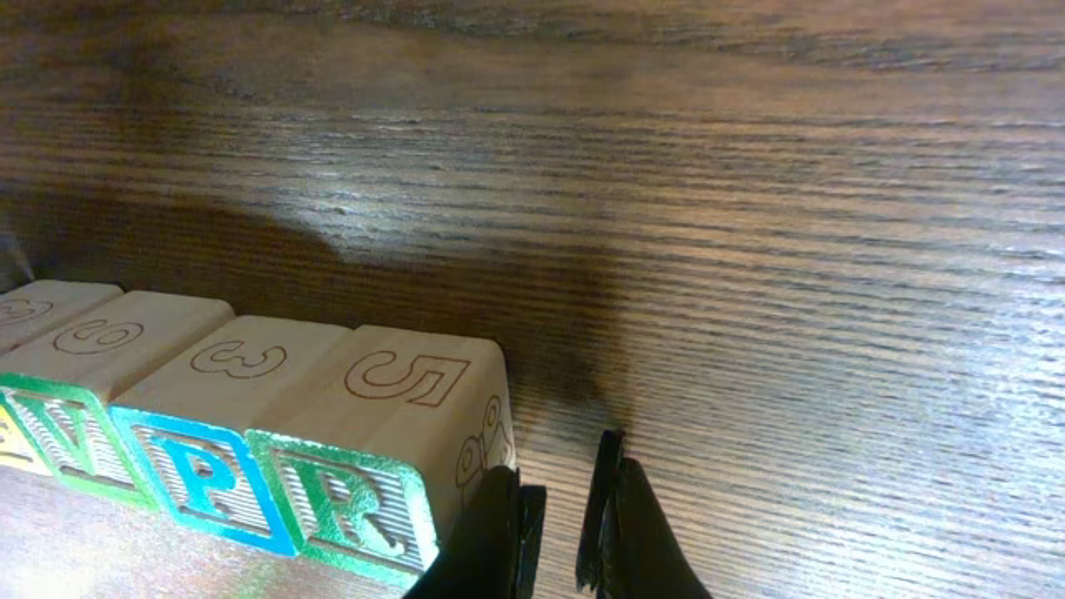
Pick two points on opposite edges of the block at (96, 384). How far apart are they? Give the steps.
Physical size ≈ 4.0 cm
Edges: (57, 479), (135, 291)
Apparent size = √((135 - 57)² + (479 - 291)²) = 204 px
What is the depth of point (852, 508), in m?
0.09
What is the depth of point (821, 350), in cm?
7.8
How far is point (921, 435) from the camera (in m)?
0.08
